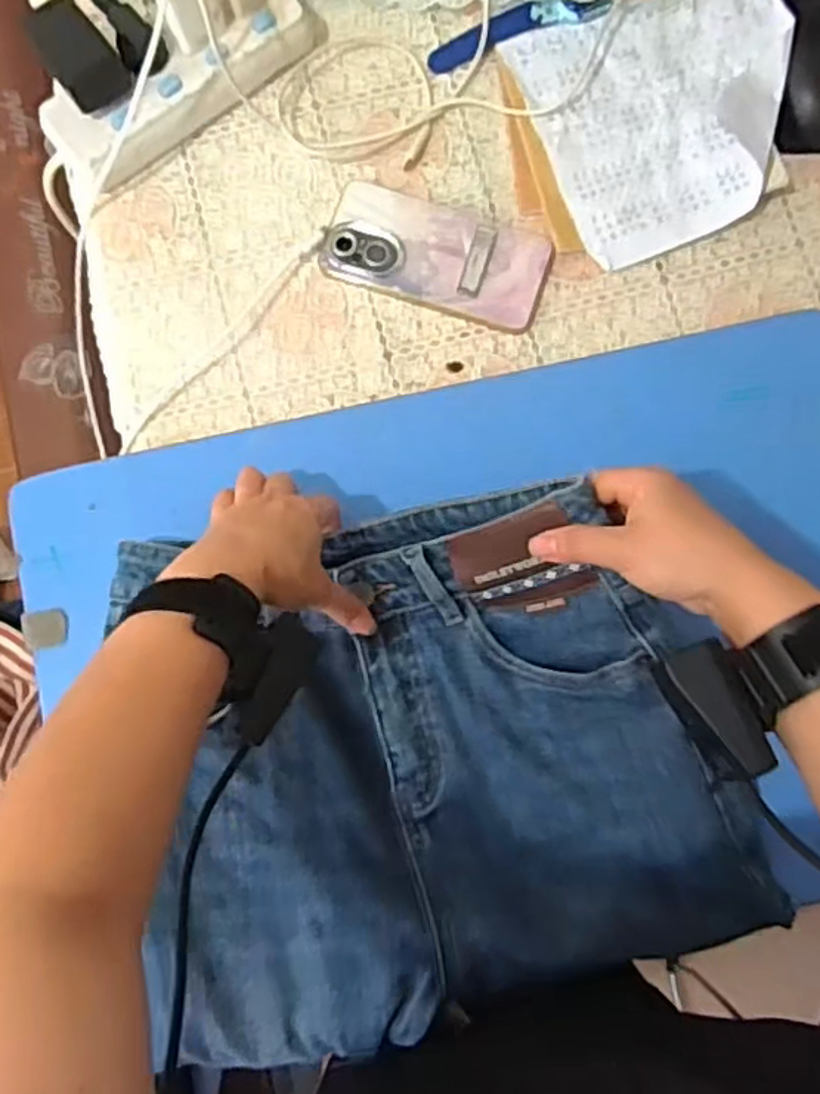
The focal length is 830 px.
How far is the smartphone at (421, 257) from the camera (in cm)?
61.4
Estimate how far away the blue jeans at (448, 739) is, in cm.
50.4
